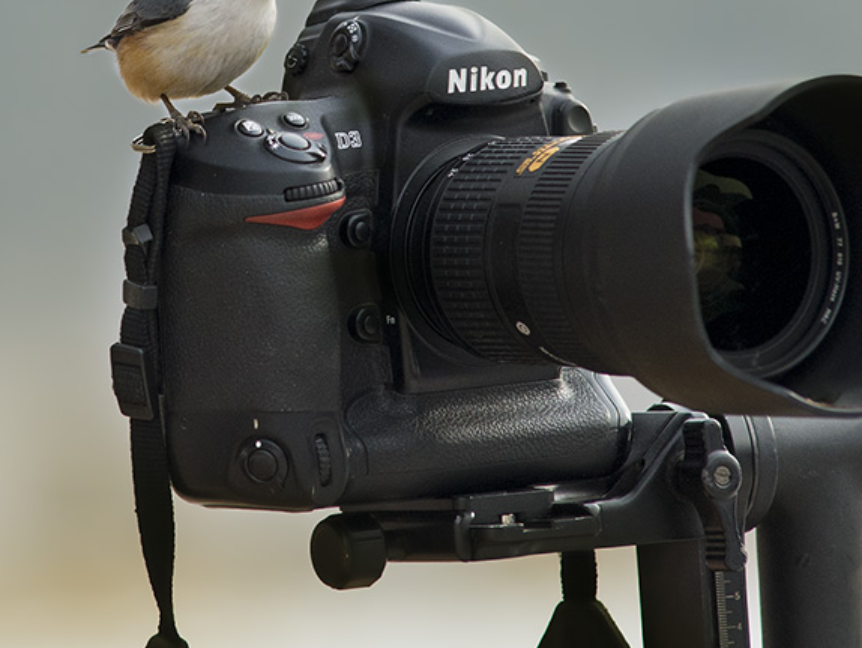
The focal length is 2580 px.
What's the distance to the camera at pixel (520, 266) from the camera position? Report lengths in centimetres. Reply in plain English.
The camera at pixel (520, 266) sits 77.7cm from the camera.

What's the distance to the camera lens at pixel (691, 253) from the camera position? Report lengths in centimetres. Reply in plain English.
The camera lens at pixel (691, 253) sits 70.0cm from the camera.

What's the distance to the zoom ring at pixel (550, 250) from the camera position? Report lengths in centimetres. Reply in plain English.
The zoom ring at pixel (550, 250) sits 76.2cm from the camera.

